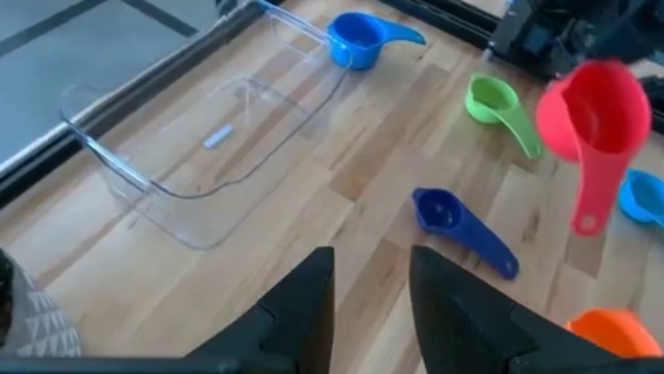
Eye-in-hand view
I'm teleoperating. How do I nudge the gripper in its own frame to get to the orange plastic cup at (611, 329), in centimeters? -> 24.2 to the right, 20.3 down and 24.3 forward
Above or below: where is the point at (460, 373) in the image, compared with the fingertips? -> below
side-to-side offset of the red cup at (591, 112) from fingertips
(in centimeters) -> 19.2 to the right
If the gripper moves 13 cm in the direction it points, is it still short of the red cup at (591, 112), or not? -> yes
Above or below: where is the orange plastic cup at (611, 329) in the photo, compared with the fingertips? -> below
